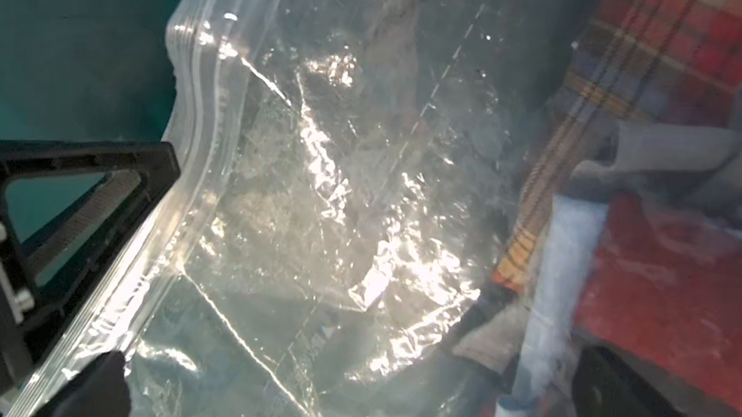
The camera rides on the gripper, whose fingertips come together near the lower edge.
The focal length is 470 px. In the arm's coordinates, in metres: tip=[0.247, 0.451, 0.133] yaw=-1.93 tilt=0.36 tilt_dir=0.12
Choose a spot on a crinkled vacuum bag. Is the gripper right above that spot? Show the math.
Crinkled vacuum bag: at (590, 30)
Where the gripper would land: (386, 222)
Error right in the picture: about 0.077 m
Error up in the picture: about 0.077 m
Picture right, in the arm's axes = (cos(yaw), sin(yaw)) = (cos(-1.93), sin(-1.93)) = (-0.352, -0.936)
Picture up, in the arm's axes = (-sin(yaw), cos(yaw)) = (0.936, -0.352)
Move = error right * picture right + error up * picture up = 0.077 * (-0.352, -0.936) + 0.077 * (0.936, -0.352) = (0.045, -0.099) m
New position = tip + move = (0.247, 0.451) + (0.045, -0.099) = (0.292, 0.352) m
Length of the move = sqrt(0.045^2 + (-0.099)^2) = 0.109 m
Lined up (within 0.02 m)? 0.109 >= 0.02, so no
